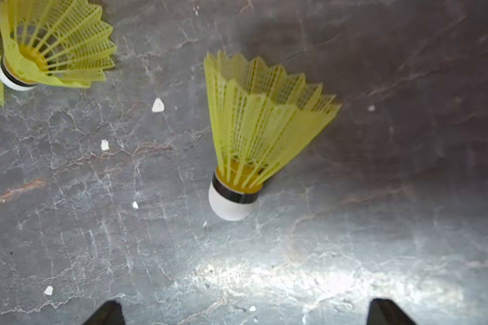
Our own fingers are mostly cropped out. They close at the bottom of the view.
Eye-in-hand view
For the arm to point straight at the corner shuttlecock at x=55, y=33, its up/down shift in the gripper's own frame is 5.4 centimetres up.
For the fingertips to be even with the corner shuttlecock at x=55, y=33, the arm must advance 15.7 centimetres.
